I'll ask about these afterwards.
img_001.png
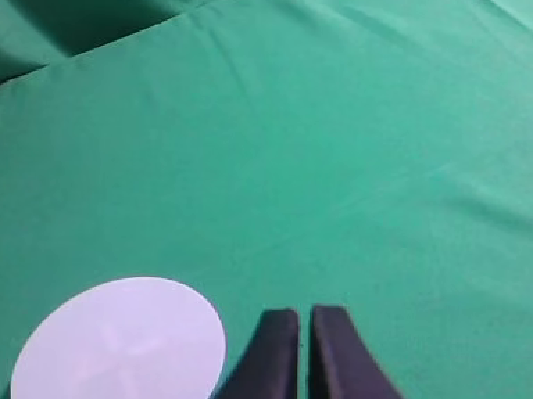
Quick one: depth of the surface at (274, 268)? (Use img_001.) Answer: It's about 41.9 cm away.
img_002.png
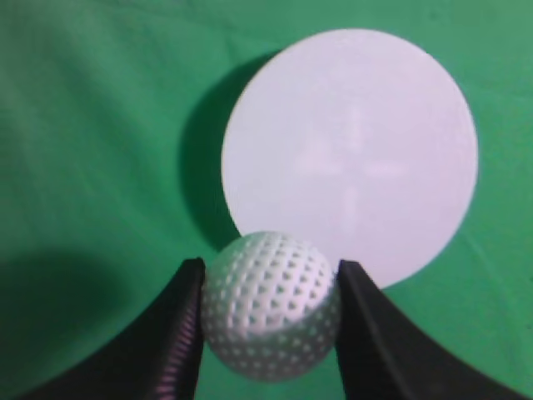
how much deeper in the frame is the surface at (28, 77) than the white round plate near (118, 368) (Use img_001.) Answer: Something like 30.7 cm.
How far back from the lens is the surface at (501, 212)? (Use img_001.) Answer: Around 40.1 cm.
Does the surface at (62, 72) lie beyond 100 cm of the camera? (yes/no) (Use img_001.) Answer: no
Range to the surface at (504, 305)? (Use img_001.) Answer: 35.6 cm or so.
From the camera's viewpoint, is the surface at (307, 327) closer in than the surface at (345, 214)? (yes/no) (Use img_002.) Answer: yes
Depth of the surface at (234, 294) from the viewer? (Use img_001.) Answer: Approximately 41.3 cm.
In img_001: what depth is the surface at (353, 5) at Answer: The depth is 62.9 cm.
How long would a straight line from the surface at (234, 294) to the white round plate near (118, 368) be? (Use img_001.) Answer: roughly 7.7 cm
